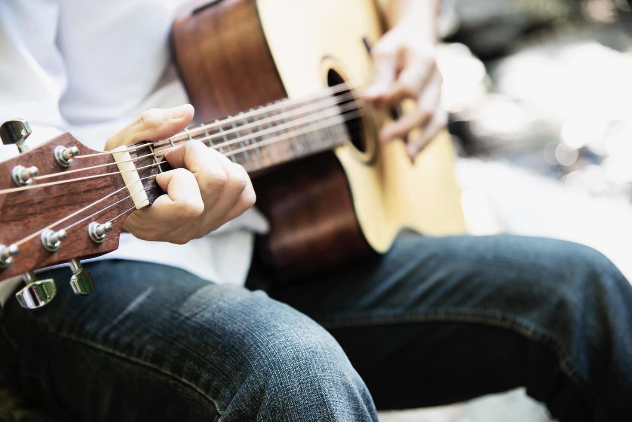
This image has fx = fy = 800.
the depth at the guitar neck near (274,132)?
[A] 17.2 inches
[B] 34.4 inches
[B] 34.4 inches

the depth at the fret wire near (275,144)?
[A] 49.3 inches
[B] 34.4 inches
[B] 34.4 inches

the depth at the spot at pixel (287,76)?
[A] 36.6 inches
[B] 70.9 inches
[A] 36.6 inches

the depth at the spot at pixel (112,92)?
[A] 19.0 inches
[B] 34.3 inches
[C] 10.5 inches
[B] 34.3 inches

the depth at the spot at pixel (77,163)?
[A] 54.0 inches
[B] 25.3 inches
[B] 25.3 inches

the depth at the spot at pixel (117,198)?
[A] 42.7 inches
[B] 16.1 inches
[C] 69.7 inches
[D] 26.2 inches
[D] 26.2 inches

